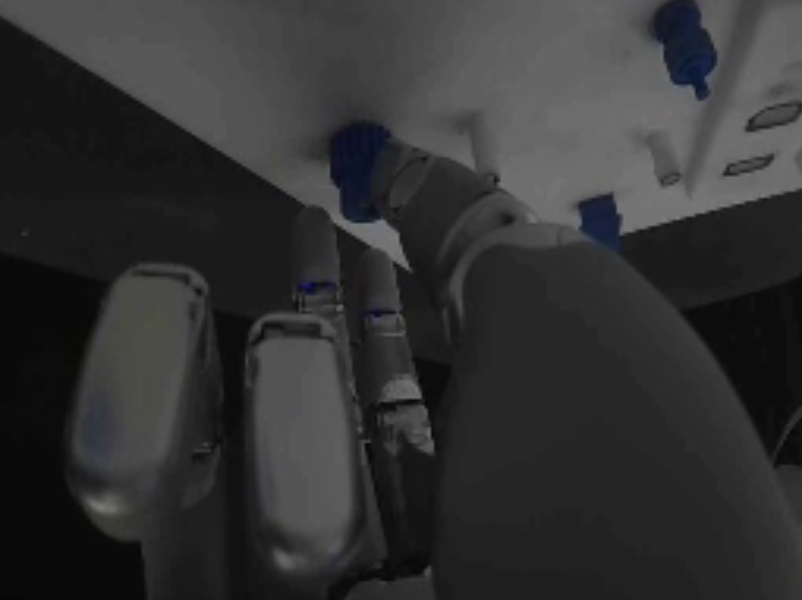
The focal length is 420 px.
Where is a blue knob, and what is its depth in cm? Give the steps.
Location: (677, 26)
Edges: (667, 1), (707, 97)
Size in the image = sqrt((707 - 667)^2 + (97 - 1)^2) = 104 px
Real size ≈ 2.3 cm
Depth = focal length * real size / size in the image = 420 * 2.3 / 104 = 9.3 cm
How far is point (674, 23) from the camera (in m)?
0.09
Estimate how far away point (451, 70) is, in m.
0.11
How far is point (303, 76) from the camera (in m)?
0.10
